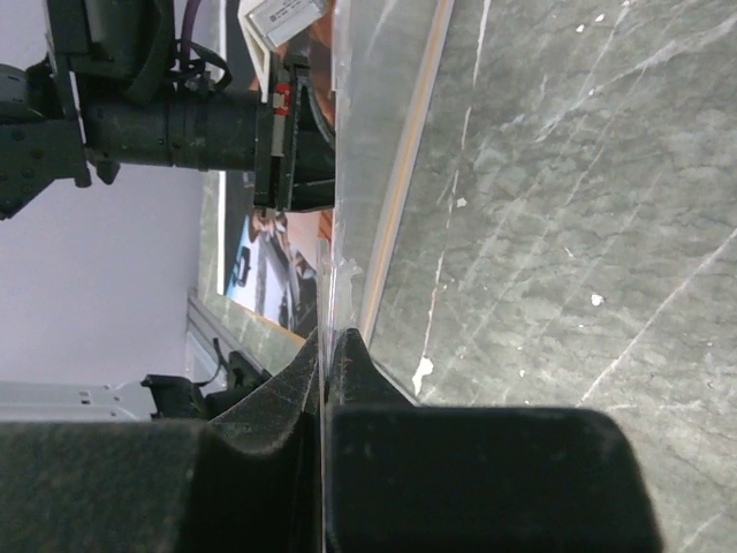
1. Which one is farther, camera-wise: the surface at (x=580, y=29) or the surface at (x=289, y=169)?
The more distant is the surface at (x=289, y=169).
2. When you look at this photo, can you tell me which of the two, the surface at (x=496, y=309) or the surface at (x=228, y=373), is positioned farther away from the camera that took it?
The surface at (x=228, y=373) is the more distant one.
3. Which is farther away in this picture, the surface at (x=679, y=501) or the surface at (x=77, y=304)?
It's the surface at (x=77, y=304).
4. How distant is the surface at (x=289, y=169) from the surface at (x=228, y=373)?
Approximately 418 millimetres.
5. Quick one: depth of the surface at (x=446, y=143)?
Roughly 349 millimetres from the viewpoint.
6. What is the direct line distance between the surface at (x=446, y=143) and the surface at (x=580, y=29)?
Roughly 109 millimetres in a straight line.
